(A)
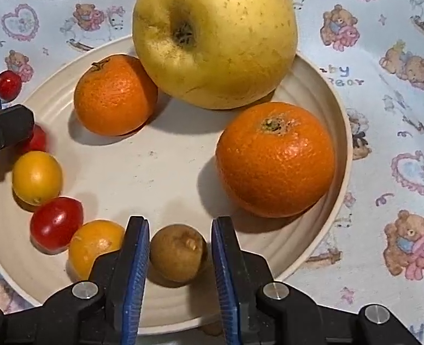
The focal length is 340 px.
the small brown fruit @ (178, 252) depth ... 117 mm
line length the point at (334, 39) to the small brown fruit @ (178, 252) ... 191 mm
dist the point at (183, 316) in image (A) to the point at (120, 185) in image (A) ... 82 mm
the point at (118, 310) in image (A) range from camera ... 74 mm
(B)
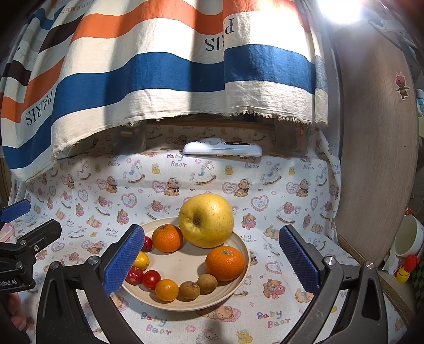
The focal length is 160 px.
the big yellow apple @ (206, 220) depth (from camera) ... 215 mm
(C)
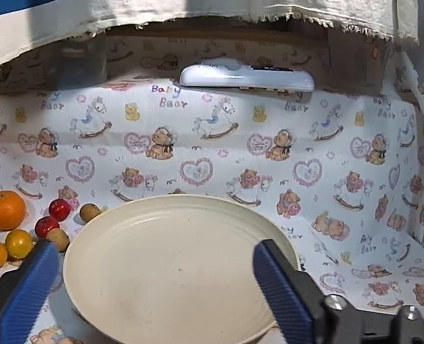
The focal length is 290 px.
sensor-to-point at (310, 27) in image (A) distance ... 220 mm
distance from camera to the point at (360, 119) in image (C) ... 315 mm
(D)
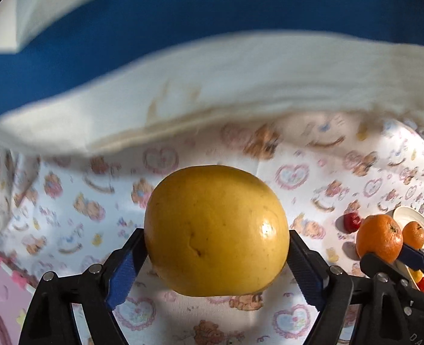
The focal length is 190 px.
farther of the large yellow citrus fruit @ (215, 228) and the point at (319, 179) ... The point at (319, 179)
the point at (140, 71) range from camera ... 70 mm
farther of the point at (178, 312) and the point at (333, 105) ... The point at (178, 312)
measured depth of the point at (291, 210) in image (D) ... 187 mm
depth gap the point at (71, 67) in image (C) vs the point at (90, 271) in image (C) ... 57 mm
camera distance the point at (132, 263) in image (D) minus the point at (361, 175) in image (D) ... -83 mm
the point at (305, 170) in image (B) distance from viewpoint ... 300 mm
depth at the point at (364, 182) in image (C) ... 320 mm
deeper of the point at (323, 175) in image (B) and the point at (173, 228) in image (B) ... The point at (323, 175) in image (B)
